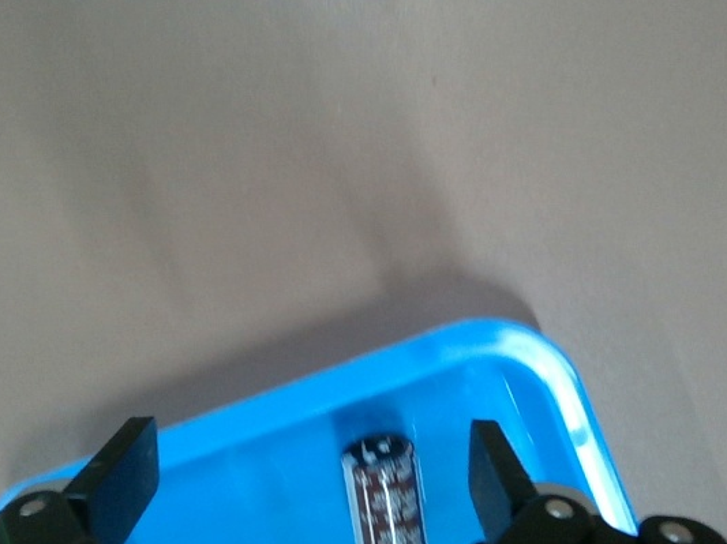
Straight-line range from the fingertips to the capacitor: 5.8 cm.
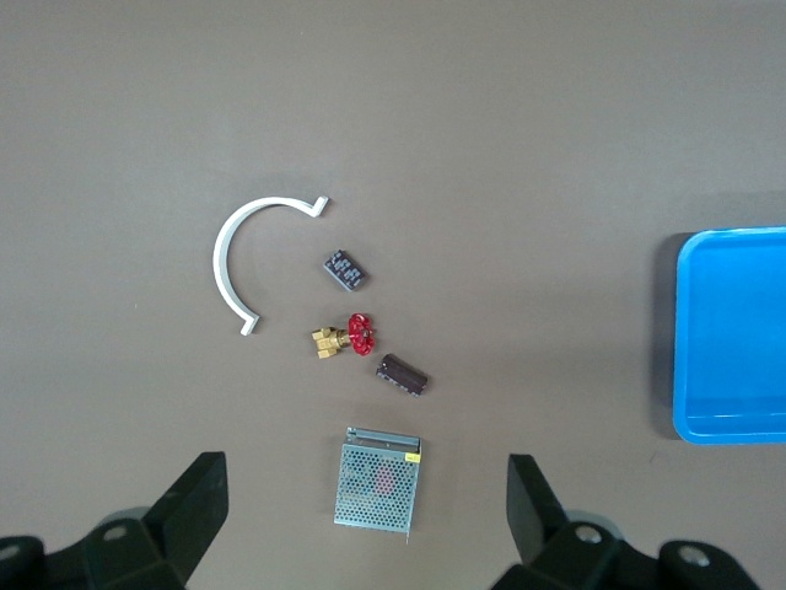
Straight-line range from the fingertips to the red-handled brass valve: 43.2 cm.
